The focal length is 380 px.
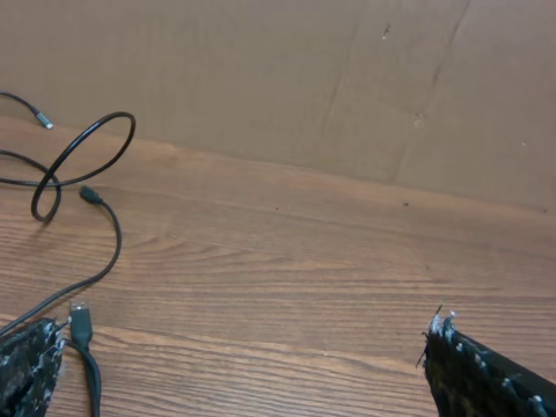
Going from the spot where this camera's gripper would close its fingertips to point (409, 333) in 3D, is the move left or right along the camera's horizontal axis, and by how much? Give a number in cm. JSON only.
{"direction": "right", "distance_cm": 13.0}

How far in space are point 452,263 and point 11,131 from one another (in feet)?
2.06

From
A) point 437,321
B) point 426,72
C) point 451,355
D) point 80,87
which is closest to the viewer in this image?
point 451,355

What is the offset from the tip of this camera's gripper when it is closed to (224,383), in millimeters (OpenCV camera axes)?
(-30, 92, 171)

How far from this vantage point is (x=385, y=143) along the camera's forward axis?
63.7 centimetres

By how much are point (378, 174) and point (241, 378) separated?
47.4 cm

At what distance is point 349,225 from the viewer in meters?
0.51

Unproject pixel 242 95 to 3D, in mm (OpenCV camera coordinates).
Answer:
(-55, -174, 576)

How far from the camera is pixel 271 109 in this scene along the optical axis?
23.25 inches

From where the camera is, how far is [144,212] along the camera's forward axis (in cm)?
42.0

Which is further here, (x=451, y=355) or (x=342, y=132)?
(x=342, y=132)

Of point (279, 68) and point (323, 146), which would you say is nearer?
point (279, 68)

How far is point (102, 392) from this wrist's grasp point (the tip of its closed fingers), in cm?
20.0

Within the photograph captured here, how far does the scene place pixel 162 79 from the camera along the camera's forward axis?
21.71 inches

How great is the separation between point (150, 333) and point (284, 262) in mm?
164

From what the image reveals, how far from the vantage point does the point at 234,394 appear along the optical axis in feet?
0.86

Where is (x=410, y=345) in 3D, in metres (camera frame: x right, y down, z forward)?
(0.118, 0.123, 0.344)

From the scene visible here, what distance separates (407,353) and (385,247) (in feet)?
0.54

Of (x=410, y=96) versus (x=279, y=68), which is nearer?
(x=279, y=68)

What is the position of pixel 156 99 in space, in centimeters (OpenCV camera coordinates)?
(-18.6, -16.8, 56.5)

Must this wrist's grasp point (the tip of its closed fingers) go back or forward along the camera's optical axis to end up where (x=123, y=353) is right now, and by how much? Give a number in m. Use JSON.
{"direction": "forward", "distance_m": 0.171}

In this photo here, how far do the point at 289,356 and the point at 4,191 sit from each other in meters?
0.35

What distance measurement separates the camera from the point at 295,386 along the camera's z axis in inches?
11.00

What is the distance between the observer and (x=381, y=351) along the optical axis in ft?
1.08

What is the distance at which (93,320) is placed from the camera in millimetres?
283

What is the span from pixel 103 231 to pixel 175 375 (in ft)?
0.60

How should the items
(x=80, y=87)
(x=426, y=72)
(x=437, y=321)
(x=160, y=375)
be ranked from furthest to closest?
(x=426, y=72), (x=80, y=87), (x=437, y=321), (x=160, y=375)
